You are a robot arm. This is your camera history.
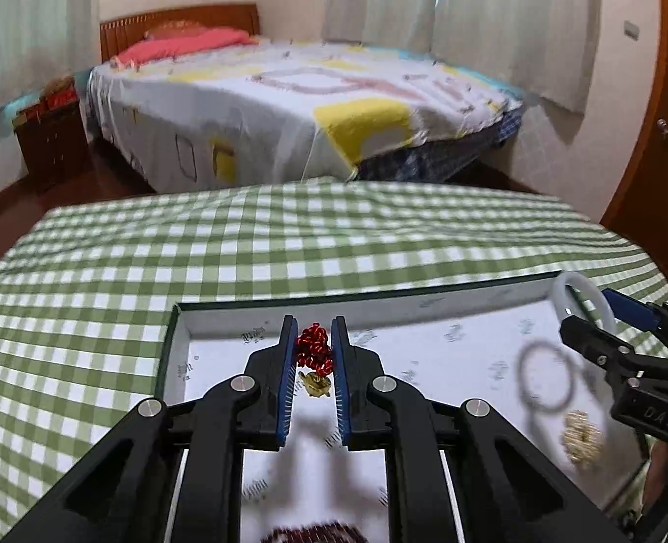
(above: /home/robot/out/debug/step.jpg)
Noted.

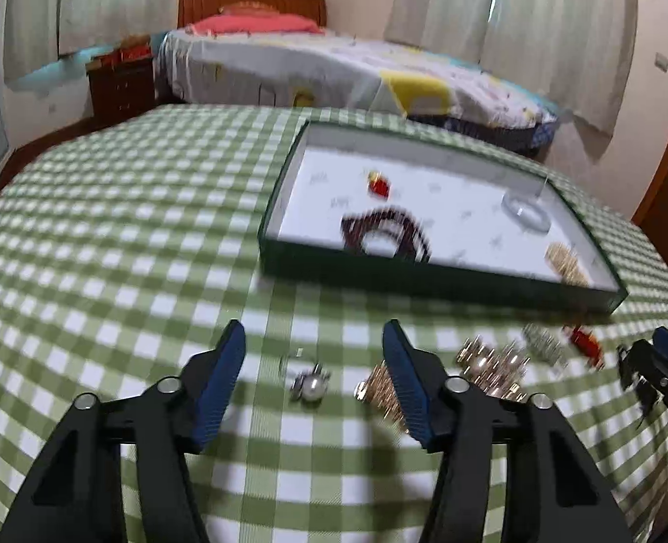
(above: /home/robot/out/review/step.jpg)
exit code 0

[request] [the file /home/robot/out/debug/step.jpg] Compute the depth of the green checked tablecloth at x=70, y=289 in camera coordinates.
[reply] 0.20 m.
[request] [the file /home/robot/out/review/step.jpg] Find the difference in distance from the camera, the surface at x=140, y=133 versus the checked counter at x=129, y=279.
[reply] 0.16 m.
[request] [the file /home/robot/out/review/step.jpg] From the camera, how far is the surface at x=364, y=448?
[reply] 0.12 m.
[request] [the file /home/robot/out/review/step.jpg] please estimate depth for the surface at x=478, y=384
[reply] 0.15 m.
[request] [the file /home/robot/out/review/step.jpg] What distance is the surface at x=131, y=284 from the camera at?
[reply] 0.16 m.
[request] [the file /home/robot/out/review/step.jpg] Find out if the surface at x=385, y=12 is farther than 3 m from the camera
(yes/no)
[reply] No.
